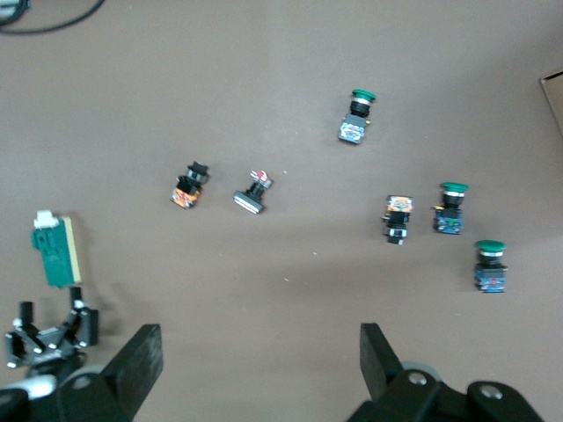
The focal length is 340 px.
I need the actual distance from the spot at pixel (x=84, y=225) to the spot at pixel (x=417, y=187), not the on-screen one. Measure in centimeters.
58.3 cm
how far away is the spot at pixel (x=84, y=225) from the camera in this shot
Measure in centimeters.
61.4 cm
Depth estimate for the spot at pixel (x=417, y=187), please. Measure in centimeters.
54.3 cm
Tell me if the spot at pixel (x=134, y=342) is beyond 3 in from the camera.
Yes
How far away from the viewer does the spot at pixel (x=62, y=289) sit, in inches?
25.0 in
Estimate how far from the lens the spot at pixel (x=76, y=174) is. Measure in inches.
23.8 in
